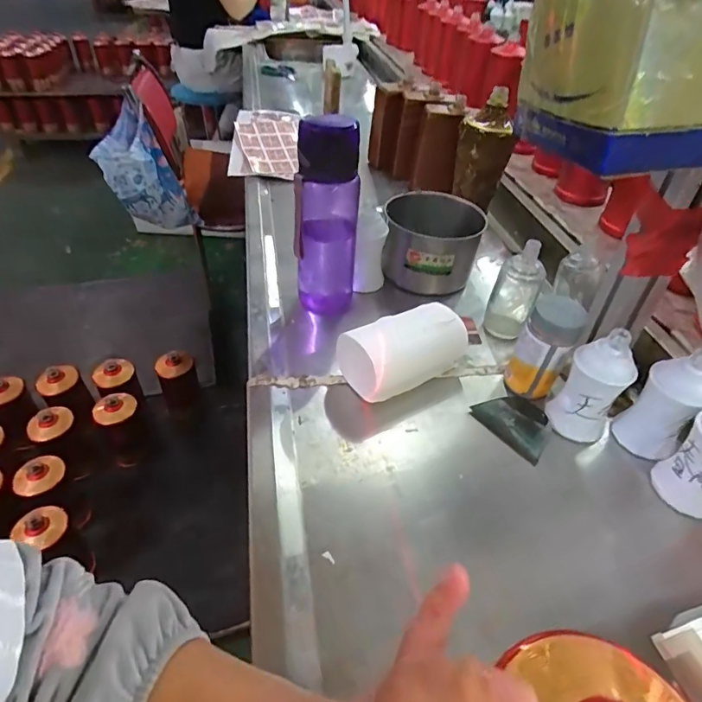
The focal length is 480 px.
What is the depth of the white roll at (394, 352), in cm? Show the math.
Opposite edges: (341, 373), (465, 325)
Real span ≈ 14.6 cm
Span in pixels = sqrt((465 - 341)^2 + (373 - 325)^2) = 133 px
Distance from the camera = focal length * real span / span in pixels = 480 * 14.6 / 133 = 52.7 cm
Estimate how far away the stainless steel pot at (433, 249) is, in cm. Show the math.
Opposite edges: (435, 191), (435, 296)
Real span ≈ 14.6 cm
Span in pixels = 296 - 191 = 105 px
Distance from the camera = focal length * real span / span in pixels = 480 * 14.6 / 105 = 66.7 cm
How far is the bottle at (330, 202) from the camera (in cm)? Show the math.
Opposite edges: (329, 115), (325, 314)
Real span ≈ 23.4 cm
Span in pixels = sqrt((329 - 325)^2 + (314 - 115)^2) = 199 px
Distance from the camera = focal length * real span / span in pixels = 480 * 23.4 / 199 = 56.4 cm
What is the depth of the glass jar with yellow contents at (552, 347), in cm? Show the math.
Opposite edges: (568, 296), (520, 395)
Real span ≈ 11.6 cm
Span in pixels = sqrt((568 - 520)^2 + (395 - 296)^2) = 110 px
Distance from the camera = focal length * real span / span in pixels = 480 * 11.6 / 110 = 50.6 cm
